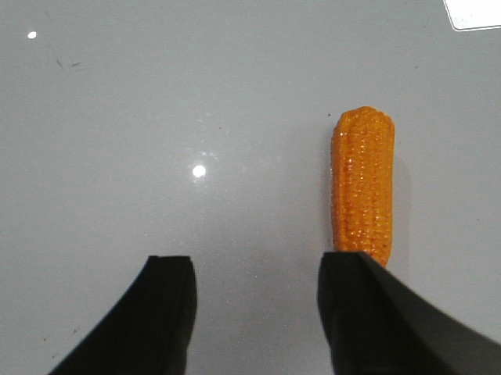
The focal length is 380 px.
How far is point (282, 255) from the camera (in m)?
0.295
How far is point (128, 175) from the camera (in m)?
0.348
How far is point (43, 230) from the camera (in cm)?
33.3
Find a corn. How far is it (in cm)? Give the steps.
Position in the image: (362, 141)
Endpoints: (332, 185), (391, 186)
Apparent size = √((391 − 332)² + (186 − 185)²) = 59 px
Real size ≈ 4.1 cm
Distance = focal length × real size ÷ apparent size = 380 × 4.1 ÷ 59 = 26.4 cm
